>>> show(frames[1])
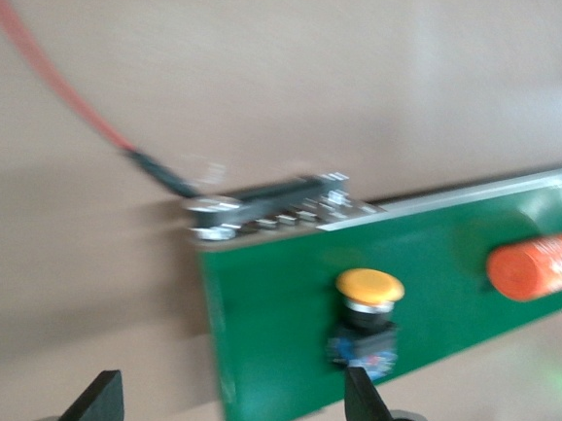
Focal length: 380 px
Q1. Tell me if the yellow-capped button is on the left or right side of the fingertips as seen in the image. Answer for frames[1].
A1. right

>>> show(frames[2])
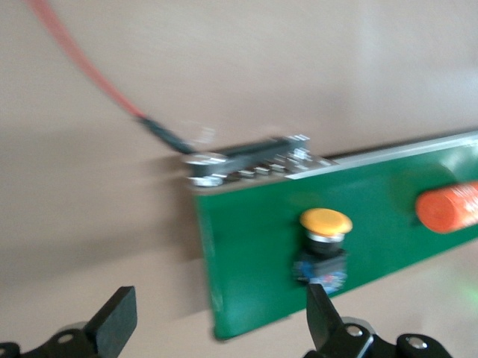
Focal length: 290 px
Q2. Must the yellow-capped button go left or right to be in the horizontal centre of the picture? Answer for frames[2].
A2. left

